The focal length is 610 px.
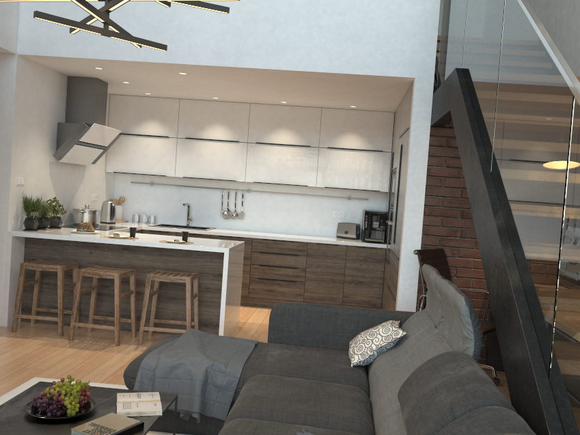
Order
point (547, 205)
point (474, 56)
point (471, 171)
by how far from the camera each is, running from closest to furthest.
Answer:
point (547, 205), point (471, 171), point (474, 56)

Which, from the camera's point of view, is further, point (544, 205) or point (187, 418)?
point (187, 418)

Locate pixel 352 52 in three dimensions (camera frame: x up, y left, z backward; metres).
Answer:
(1.39, -0.52, -5.08)

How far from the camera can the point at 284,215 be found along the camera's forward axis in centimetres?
760

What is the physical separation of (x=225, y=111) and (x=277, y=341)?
13.2ft

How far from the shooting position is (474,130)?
130 inches

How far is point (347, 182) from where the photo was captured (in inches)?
283

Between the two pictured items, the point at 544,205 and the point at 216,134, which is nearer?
the point at 544,205

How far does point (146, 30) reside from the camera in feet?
17.2

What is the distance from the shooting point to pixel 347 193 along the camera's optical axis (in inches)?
296

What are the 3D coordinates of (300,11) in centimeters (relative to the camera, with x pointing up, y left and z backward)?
(173, -9, -511)

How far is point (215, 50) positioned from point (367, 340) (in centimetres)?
292

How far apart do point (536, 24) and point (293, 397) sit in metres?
1.93

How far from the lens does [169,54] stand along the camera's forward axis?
5.23 m

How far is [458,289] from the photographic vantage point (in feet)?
8.95

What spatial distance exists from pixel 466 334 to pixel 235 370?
131 centimetres

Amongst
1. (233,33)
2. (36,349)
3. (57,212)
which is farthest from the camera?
(57,212)

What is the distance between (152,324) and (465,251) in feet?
9.19

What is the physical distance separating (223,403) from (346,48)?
10.3 ft

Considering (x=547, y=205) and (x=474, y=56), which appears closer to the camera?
(x=547, y=205)

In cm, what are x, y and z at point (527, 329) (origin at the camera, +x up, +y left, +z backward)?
(-40, -84, -213)

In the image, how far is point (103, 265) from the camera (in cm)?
558

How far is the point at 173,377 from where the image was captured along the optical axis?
3.27m
